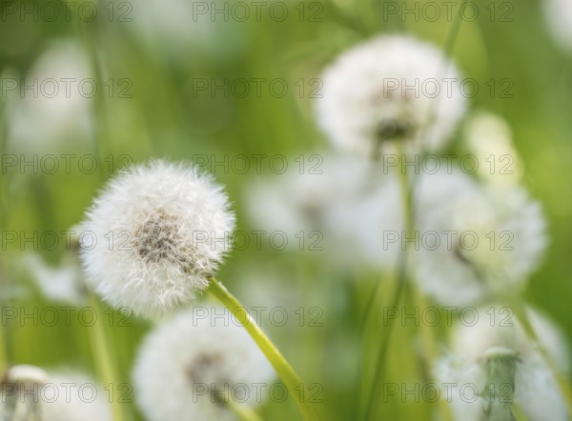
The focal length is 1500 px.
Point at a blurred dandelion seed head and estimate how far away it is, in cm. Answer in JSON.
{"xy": [390, 98], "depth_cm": 51.3}
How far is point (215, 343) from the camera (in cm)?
44.1
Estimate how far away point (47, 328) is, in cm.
60.7
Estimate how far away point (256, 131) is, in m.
0.71
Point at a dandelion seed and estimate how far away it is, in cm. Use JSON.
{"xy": [154, 237], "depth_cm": 37.4}
